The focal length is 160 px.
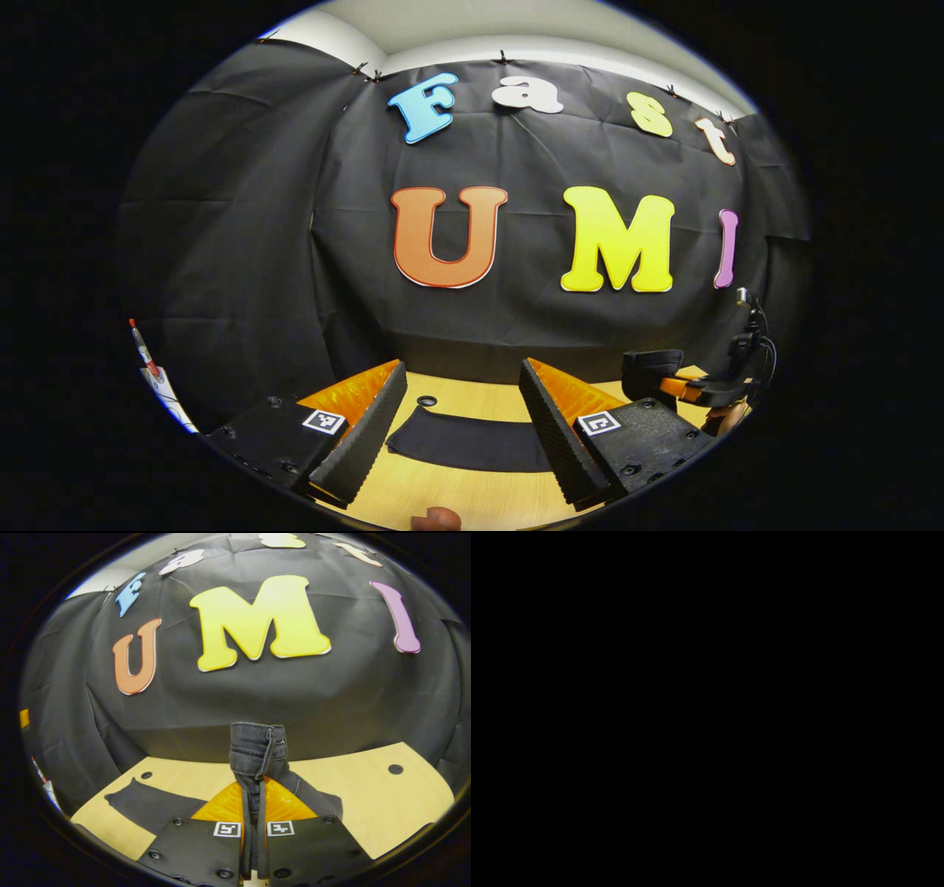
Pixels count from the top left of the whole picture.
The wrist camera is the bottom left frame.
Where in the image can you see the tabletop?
[396,768]

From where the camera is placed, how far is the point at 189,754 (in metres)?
0.560

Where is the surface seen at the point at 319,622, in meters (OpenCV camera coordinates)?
(0.220, -0.275, 0.324)

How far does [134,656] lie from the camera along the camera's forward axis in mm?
460

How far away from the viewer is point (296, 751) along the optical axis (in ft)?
1.565

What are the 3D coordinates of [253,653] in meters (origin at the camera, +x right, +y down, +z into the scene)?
(0.043, -0.168, 0.386)

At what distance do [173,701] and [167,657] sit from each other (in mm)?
166

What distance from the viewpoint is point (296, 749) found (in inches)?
18.66

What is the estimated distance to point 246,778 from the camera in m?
0.122

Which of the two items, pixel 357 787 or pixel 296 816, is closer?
pixel 296 816

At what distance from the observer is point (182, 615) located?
406 mm

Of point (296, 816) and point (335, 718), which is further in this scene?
point (335, 718)

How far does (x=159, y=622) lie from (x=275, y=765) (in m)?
0.584

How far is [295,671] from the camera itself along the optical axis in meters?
0.377

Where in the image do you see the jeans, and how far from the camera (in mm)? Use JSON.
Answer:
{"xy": [256, 746], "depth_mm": 124}

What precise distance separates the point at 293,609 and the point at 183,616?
0.334m

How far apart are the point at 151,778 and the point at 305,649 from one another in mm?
741

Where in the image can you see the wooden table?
(369, 808)

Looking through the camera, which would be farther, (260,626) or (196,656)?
(196,656)

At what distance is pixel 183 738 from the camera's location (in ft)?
1.716
